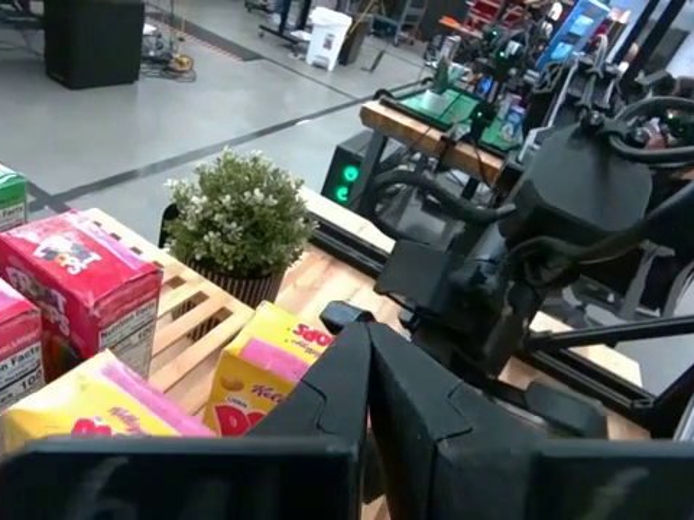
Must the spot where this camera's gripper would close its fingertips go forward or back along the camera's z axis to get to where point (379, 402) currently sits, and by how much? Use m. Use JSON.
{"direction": "back", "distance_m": 0.022}

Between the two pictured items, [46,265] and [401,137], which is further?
[401,137]

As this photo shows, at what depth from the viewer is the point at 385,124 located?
5.859ft

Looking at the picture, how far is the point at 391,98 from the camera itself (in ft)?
6.244

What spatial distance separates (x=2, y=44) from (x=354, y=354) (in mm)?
4408

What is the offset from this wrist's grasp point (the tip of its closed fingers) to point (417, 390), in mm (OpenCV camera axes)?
(5, 0, -38)

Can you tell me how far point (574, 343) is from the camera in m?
0.747

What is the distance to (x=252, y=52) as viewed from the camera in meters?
5.134

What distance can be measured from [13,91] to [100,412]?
11.598 ft

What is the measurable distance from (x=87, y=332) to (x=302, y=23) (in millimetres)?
6223

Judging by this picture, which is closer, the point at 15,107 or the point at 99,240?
the point at 99,240

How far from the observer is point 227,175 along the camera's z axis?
0.522 metres

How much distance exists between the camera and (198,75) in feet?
13.467

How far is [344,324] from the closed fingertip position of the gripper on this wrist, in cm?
20.9

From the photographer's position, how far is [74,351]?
0.203 meters

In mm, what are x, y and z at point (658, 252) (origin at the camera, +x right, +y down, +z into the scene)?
(1318, -34, 2022)

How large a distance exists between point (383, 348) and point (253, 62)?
5.417 m

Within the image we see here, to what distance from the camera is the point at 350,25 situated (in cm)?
530.9

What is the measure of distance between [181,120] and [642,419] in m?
3.245

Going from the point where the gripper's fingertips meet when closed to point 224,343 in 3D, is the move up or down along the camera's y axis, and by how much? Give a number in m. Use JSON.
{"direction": "down", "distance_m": 0.049}

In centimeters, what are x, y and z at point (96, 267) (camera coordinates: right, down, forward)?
(-11.0, 0.3, 20.1)

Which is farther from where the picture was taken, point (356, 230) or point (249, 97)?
point (249, 97)

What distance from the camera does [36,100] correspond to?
285.3 centimetres

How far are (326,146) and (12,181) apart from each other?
3.559m

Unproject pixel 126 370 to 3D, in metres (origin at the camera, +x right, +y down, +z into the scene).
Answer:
(-0.079, 0.040, 0.164)

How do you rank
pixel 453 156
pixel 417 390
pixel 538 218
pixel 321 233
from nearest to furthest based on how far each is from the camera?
1. pixel 417 390
2. pixel 538 218
3. pixel 321 233
4. pixel 453 156

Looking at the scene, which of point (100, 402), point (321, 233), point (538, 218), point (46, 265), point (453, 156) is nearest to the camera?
point (100, 402)
